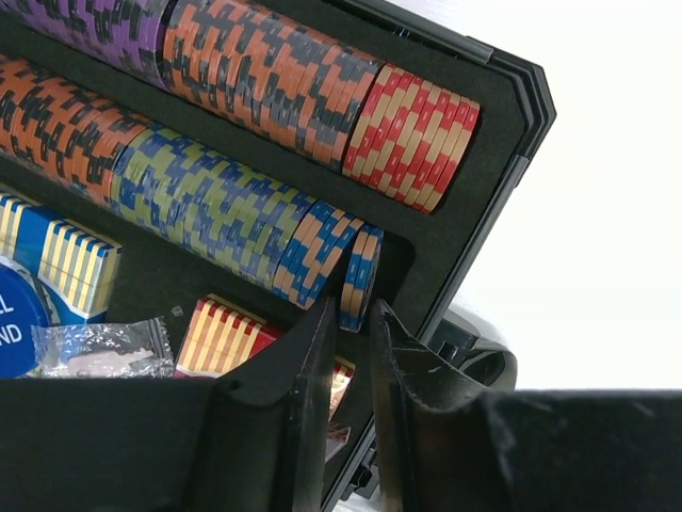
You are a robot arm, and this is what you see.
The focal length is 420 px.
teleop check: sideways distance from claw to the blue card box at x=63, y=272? Left by 11.4 cm
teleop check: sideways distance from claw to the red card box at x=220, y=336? Left by 4.9 cm
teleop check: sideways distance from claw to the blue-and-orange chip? Right by 0.4 cm
